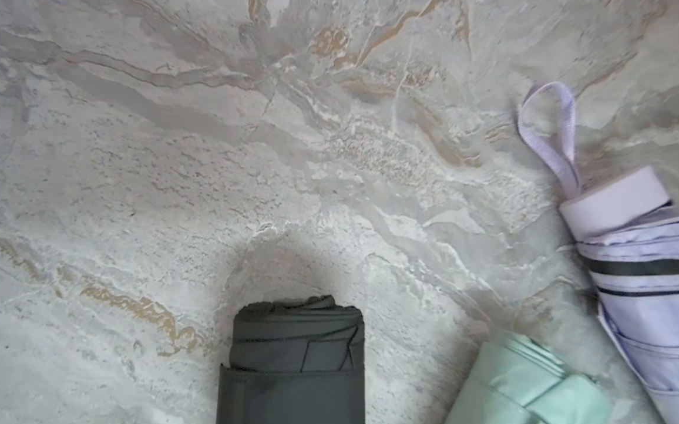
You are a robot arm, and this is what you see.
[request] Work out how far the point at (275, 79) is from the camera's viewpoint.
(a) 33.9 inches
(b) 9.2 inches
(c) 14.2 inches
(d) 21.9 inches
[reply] b
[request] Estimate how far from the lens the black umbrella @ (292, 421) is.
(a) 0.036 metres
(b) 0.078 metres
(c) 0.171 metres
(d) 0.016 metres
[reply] c
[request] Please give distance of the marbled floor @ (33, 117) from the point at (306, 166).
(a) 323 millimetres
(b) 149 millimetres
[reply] b
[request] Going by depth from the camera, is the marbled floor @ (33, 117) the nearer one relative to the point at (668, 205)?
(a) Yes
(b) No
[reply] a
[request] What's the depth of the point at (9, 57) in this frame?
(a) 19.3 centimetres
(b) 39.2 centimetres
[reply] a
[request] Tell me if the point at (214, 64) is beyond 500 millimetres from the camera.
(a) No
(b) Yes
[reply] a
